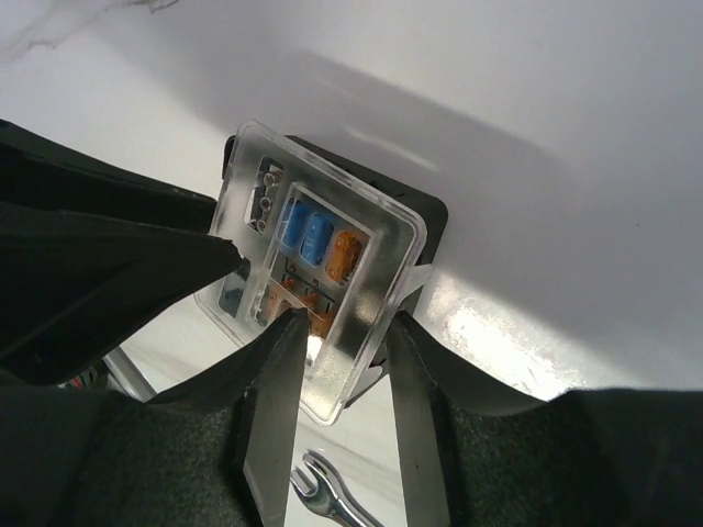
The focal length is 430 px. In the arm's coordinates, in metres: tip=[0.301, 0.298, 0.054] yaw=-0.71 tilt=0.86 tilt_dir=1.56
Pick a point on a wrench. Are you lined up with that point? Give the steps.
Wrench: pixel (331, 500)
Going straight down, the gripper lands at: (338, 318)
Error right in the image ≈ -0.040 m
Error up in the image ≈ -0.130 m
Image right, in the arm's axes = (cos(yaw), sin(yaw)) = (cos(-0.71), sin(-0.71)) = (0.758, -0.652)
Image up, in the arm's axes = (-sin(yaw), cos(yaw)) = (0.652, 0.758)
Move = error right × image right + error up × image up = -0.040 × (0.758, -0.652) + (-0.130) × (0.652, 0.758) = (-0.115, -0.072) m
Goal = tip + move = (0.301, 0.298) + (-0.115, -0.072) = (0.186, 0.226) m
Length of the move = √((-0.115)² + (-0.072)²) = 0.136 m
Lined up (within 0.02 m)? 0.136 ≥ 0.02, so no
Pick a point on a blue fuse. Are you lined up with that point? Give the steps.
Blue fuse: pixel (321, 227)
Going straight down, the gripper lands at: (338, 318)
Error right in the image ≈ -0.009 m
Error up in the image ≈ 0.030 m
Image right, in the arm's axes = (cos(yaw), sin(yaw)) = (cos(-0.71), sin(-0.71)) = (0.758, -0.652)
Image up, in the arm's axes = (-sin(yaw), cos(yaw)) = (0.652, 0.758)
Move = error right × image right + error up × image up = -0.009 × (0.758, -0.652) + 0.030 × (0.652, 0.758) = (0.013, 0.029) m
Goal = tip + move = (0.301, 0.298) + (0.013, 0.029) = (0.314, 0.327) m
Length of the move = √(0.013² + 0.029²) = 0.032 m
Lined up (within 0.02 m)? 0.032 ≥ 0.02, so no
